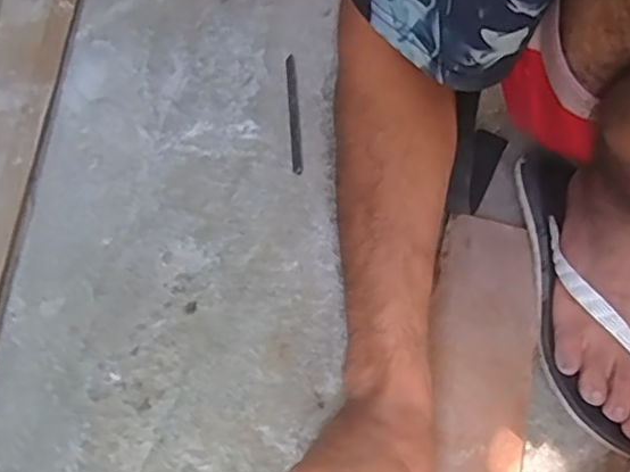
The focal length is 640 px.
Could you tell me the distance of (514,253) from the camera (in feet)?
1.703

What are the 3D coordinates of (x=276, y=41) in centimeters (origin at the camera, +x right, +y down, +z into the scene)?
(-4.0, -20.7, 69.7)

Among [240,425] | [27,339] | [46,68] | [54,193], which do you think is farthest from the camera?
[46,68]

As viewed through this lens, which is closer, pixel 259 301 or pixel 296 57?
pixel 259 301

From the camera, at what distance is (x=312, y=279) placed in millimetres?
530

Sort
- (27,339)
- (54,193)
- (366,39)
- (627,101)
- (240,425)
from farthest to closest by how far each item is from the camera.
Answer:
(54,193) > (27,339) > (240,425) > (366,39) > (627,101)

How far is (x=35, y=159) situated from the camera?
1.994 ft

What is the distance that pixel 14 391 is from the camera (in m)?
0.491

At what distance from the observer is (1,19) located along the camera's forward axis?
0.710 meters

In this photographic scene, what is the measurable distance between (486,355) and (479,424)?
0.053 metres

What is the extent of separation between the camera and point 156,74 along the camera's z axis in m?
0.683

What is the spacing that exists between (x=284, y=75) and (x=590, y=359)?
0.405 meters

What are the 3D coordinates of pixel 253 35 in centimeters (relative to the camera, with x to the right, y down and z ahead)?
(-6.6, -21.6, 70.8)

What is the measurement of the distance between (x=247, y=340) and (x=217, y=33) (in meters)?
0.375

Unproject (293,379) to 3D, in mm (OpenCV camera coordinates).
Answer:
(-16, 111, 487)

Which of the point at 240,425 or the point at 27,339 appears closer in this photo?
the point at 240,425

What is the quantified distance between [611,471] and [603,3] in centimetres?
35.1

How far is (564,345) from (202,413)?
0.899ft

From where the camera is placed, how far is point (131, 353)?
504mm

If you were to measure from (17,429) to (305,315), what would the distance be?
9.00 inches

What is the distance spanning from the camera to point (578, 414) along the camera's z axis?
1.485ft

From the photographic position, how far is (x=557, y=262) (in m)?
0.478

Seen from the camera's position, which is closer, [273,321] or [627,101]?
[627,101]
